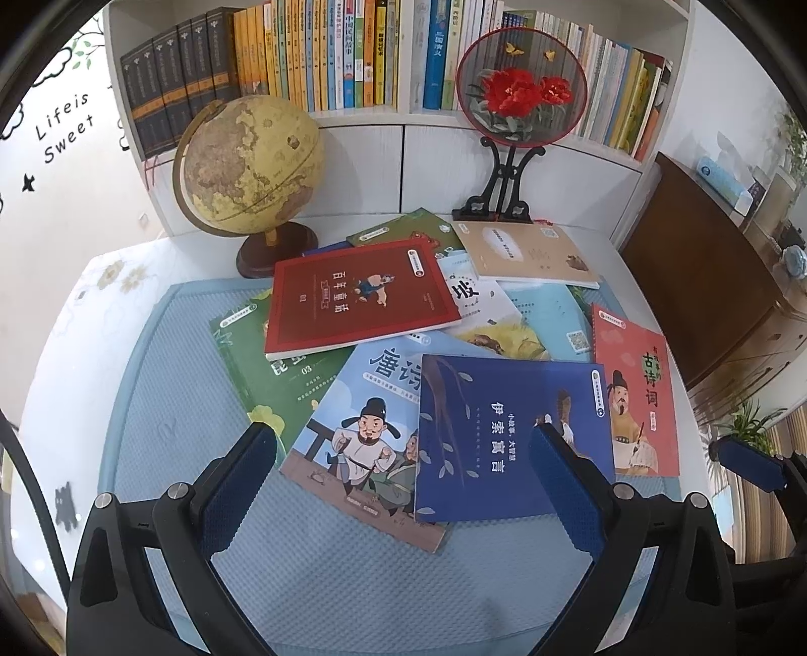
**Question:** With 12 o'clock as straight ahead, which is closer to the direction of the salmon book located at (636, 399) for a viewer in front of the camera looking back at it: 3 o'clock or 9 o'clock?
**Answer:** 9 o'clock

**Question:** If you trim the photo inward from its left edge, which gets cut off first, the globe located at (247, 167) or the tan book located at (525, 253)?
**Answer:** the globe

**Question:** Which side of the globe located at (247, 167) needs a block so the dark blue book located at (500, 439) can't slide sideways into it, left or right, from the camera's view?
**Answer:** right

**Question:** If this image had been mistakenly mirrored left-to-right, on which side of the salmon book located at (636, 399) would the dark blue book located at (500, 439) appear, left or right?
**Answer:** right

**Question:** Which should a helper touch first if told to work through the objects from left to right in this photo, the tan book located at (525, 253) or the red book located at (353, 298)?
**Answer:** the red book

